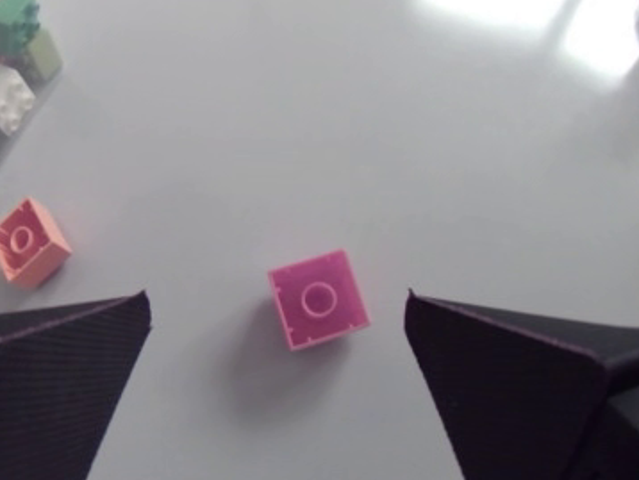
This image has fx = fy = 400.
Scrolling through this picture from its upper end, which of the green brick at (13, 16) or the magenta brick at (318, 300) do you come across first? the green brick
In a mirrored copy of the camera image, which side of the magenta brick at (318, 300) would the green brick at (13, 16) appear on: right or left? right
